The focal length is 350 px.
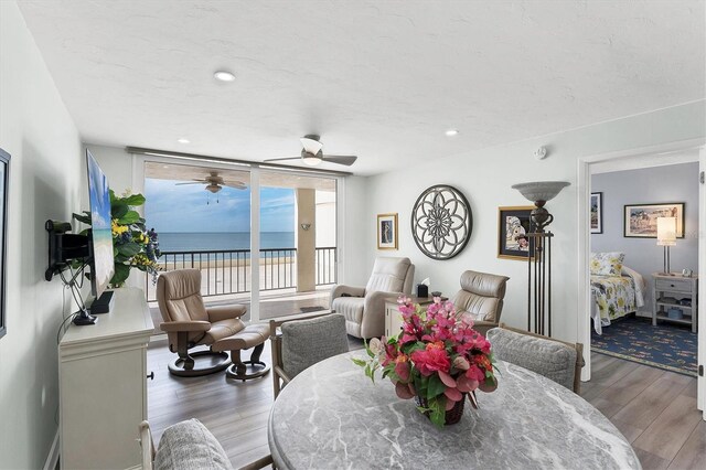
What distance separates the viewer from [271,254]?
721 centimetres

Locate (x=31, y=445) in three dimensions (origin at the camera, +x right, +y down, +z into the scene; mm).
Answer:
(-1584, 1035, 1721)

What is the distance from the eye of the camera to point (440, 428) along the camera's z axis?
117cm

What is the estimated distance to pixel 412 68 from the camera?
84.4 inches

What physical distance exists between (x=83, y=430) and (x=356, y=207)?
184 inches

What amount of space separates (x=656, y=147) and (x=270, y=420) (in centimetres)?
347

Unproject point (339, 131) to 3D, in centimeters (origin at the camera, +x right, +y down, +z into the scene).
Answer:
(-14, -101, 343)

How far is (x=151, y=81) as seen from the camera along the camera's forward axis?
230cm

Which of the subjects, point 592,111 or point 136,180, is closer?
point 592,111

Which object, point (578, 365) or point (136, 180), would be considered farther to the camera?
point (136, 180)

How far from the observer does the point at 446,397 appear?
1.13 metres

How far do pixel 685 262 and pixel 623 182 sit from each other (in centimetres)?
151

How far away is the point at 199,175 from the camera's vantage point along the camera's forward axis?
5.17 meters

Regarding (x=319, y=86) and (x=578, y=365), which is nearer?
(x=578, y=365)

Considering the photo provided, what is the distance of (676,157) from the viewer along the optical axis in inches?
182

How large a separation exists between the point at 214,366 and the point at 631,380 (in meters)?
4.01

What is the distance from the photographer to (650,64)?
2.08 metres

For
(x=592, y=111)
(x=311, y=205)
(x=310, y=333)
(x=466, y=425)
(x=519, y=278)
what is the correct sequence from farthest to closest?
(x=311, y=205) → (x=519, y=278) → (x=592, y=111) → (x=310, y=333) → (x=466, y=425)

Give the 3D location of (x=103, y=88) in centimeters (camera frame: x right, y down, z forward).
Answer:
(-172, -101, 241)

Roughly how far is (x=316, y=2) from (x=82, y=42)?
130cm

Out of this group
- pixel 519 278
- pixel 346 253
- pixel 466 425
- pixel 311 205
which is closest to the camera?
pixel 466 425

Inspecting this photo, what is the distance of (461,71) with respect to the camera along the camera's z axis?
217cm

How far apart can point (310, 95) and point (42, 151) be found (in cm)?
164
